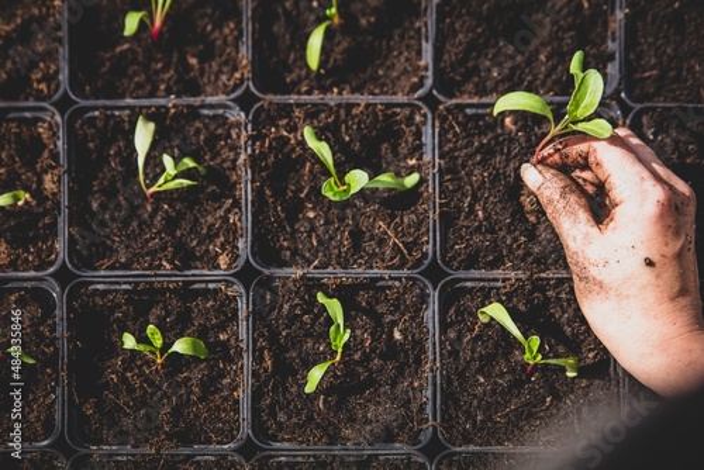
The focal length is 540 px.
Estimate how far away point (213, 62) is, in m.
0.291
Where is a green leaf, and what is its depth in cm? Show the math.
Position in the image: (320, 149)
Edge pixels: (306, 125), (338, 189)
Size in the image = sqrt((338 - 306)^2 + (189 - 125)^2) = 72 px
True size: about 3.5 cm
Depth = focal length * true size / size in the image = 540 * 3.5 / 72 = 26.2 cm
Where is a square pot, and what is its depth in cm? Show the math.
Position in the image: (504, 375)
Edge pixels: (437, 318), (617, 415)
Size in the image = sqrt((617 - 437)^2 + (415 - 318)^2) = 204 px
True size: about 10.7 cm
Depth = focal length * true size / size in the image = 540 * 10.7 / 204 = 28.3 cm
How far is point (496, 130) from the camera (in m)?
0.284
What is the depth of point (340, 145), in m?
0.284
